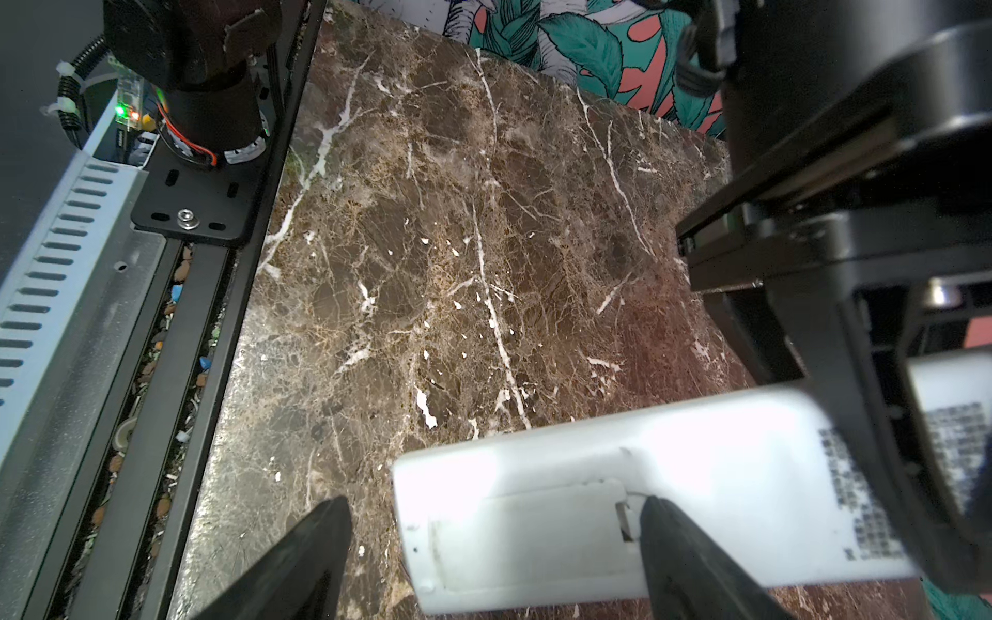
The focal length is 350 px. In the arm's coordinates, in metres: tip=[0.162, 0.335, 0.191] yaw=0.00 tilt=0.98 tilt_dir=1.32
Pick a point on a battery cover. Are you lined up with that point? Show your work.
Battery cover: at (525, 530)
Where the gripper would land, going straight down: (477, 519)
Offset right in the picture ≈ 0.013 m
Offset up in the picture ≈ -0.003 m
Picture right, in the arm's axes = (cos(yaw), sin(yaw)) = (cos(0.00), sin(0.00)) = (1.000, 0.000)
Picture up, in the arm's axes = (-sin(yaw), cos(yaw)) = (0.000, 1.000)
Move = offset right · picture right + offset up · picture up = 0.013 · (1.000, 0.000) + (-0.003) · (0.000, 1.000) = (0.013, -0.003) m
New position = tip + move = (0.162, 0.335) + (0.013, -0.003) = (0.175, 0.332) m
Distance to move = √(0.013² + (-0.003)²) = 0.013 m
Lined up (within 0.02 m)? 0.013 < 0.02, so yes
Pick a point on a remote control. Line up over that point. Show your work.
Remote control: at (698, 471)
Where the gripper would land, going straight down: (477, 519)
Offset right in the picture ≈ 0.051 m
Offset up in the picture ≈ 0.010 m
Picture right, in the arm's axes = (cos(yaw), sin(yaw)) = (cos(0.00), sin(0.00)) = (1.000, 0.000)
Picture up, in the arm's axes = (-sin(yaw), cos(yaw)) = (0.000, 1.000)
Move = offset right · picture right + offset up · picture up = 0.051 · (1.000, 0.000) + 0.010 · (0.000, 1.000) = (0.051, 0.010) m
New position = tip + move = (0.162, 0.335) + (0.051, 0.010) = (0.213, 0.345) m
Distance to move = √(0.051² + 0.010²) = 0.052 m
Lined up before moving (within 0.02 m)? 0.052 ≥ 0.02, so no
